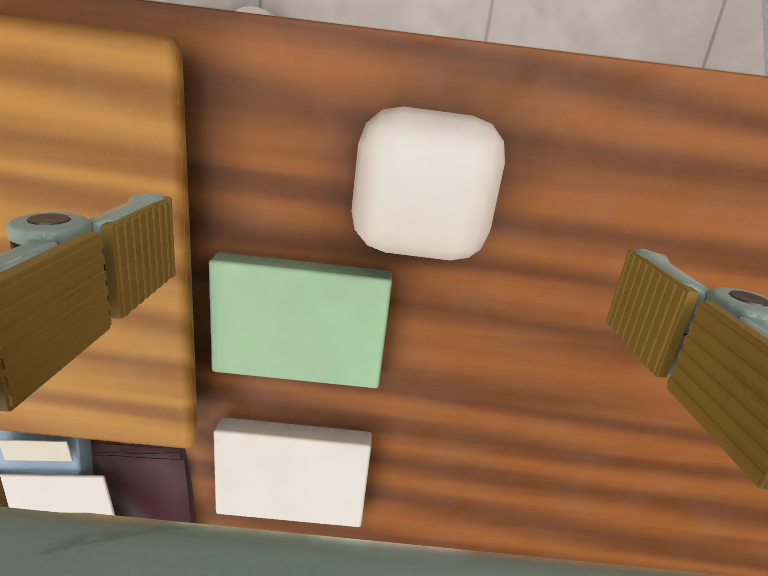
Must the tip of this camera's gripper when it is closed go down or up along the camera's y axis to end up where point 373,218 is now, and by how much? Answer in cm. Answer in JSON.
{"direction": "up", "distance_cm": 3.5}

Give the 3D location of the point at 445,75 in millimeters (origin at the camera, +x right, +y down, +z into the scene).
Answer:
(42, -146, 345)

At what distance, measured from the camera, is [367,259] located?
39.8cm

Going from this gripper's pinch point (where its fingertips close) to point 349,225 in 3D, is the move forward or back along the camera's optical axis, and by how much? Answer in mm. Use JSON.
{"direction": "forward", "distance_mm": 188}

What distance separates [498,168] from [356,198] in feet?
0.31

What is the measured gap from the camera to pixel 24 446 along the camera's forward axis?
43.3 centimetres

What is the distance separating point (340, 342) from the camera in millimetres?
403

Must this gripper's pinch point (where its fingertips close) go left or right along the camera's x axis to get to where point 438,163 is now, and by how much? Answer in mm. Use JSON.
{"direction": "right", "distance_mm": 29}

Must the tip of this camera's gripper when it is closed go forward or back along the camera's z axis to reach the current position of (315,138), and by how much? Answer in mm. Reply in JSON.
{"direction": "forward", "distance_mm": 163}

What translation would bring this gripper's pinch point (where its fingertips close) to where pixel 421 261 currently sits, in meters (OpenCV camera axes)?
(0.024, -0.010, 0.198)

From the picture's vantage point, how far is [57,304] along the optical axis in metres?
0.13

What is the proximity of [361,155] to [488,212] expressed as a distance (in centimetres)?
9.2

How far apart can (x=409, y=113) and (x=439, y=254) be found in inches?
3.73

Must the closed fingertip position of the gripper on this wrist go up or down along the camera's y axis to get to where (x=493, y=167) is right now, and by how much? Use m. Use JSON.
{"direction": "up", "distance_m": 0.066}

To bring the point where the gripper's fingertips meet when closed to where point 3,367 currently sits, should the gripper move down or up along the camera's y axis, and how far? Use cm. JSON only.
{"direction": "down", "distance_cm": 2.9}

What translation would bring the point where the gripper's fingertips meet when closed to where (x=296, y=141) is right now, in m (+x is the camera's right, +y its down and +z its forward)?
(-0.069, -0.096, 0.164)

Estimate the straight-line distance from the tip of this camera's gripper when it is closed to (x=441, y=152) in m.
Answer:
0.14

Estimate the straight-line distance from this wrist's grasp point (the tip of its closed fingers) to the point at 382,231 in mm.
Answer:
138

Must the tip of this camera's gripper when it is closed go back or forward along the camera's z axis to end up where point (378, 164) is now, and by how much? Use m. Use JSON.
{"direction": "forward", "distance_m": 0.118}

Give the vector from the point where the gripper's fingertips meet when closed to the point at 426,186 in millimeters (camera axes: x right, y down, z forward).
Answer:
(22, -54, 120)
